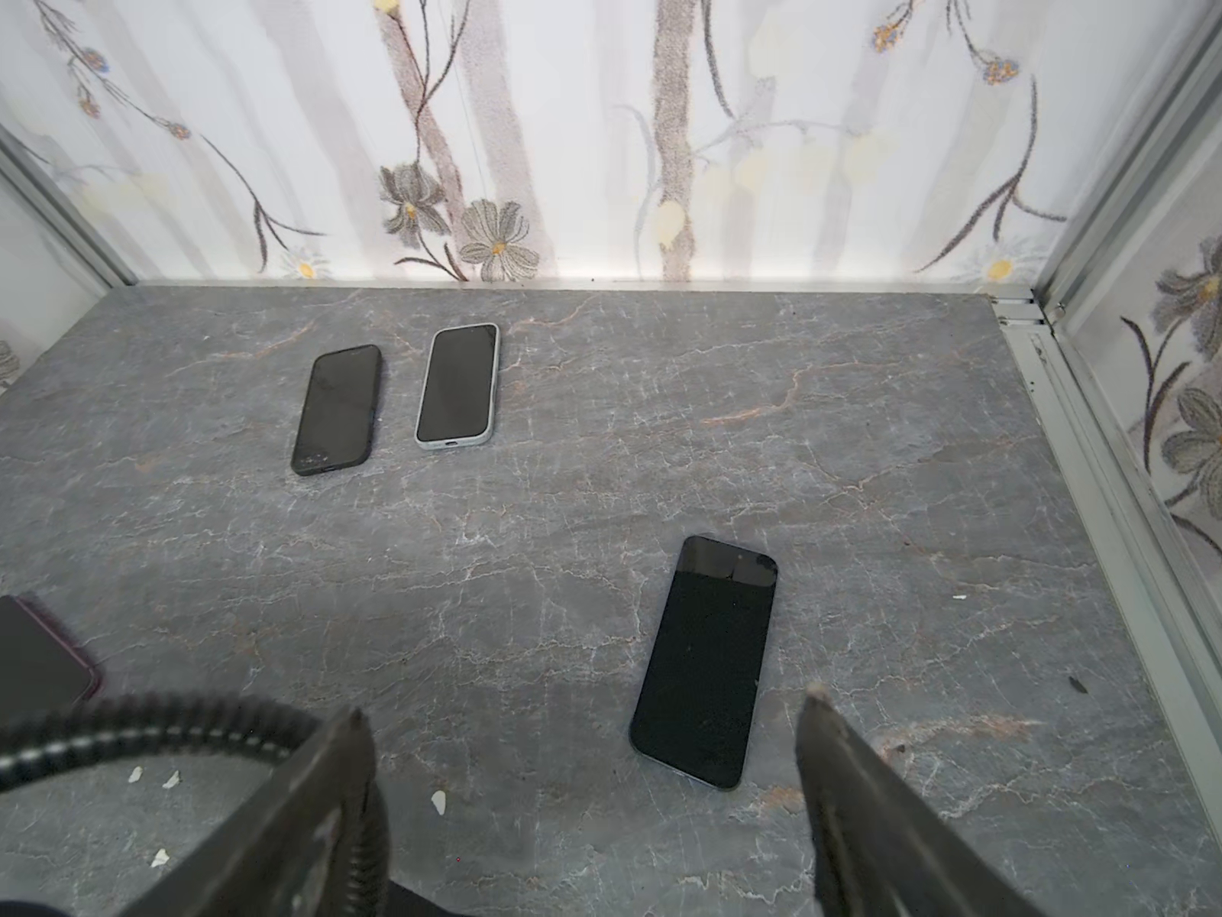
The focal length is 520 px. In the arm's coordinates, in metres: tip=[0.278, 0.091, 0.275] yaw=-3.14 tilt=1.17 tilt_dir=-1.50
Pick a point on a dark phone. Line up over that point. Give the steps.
Dark phone: pixel (703, 659)
Going straight down, the gripper lands at: (643, 848)
Gap right in the image ≈ 0.049 m
Gap up in the image ≈ 0.093 m
Image right, in the arm's axes = (cos(yaw), sin(yaw)) = (cos(-3.14), sin(-3.14)) = (-1.000, -0.002)
Image up, in the arm's axes = (-sin(yaw), cos(yaw)) = (0.002, -1.000)
Move = gap right * image right + gap up * image up = 0.049 * (-1.000, -0.002) + 0.093 * (0.002, -1.000) = (-0.049, -0.093) m
Goal = tip + move = (0.278, 0.091) + (-0.049, -0.093) = (0.229, -0.002) m
Length of the move = sqrt((-0.049)^2 + (-0.093)^2) = 0.105 m
Lined up already (within 0.02 m)? 0.105 >= 0.02, so no
